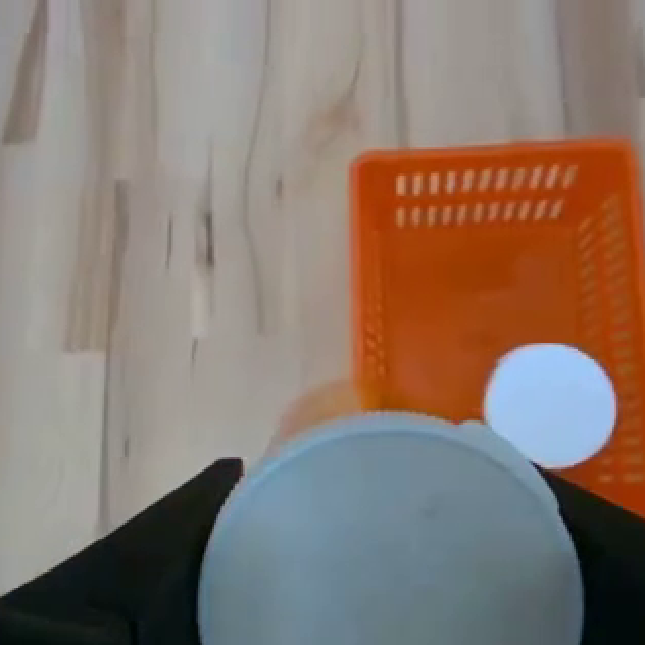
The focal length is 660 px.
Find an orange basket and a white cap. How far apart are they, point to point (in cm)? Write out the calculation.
Orange basket: at (501, 252), depth: about 31.1 cm
White cap: at (550, 394), depth: about 23.3 cm
Gap across the image: about 6.5 cm
Depth gap = 31.1 - 23.3 = 7.8 cm
Total distance = sqrt(gap across the image^2 + depth gap^2) = sqrt(6.5^2 + 7.8^2) = 10.2 cm
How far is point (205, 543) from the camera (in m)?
0.080
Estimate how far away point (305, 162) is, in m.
0.333
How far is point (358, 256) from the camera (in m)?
0.262
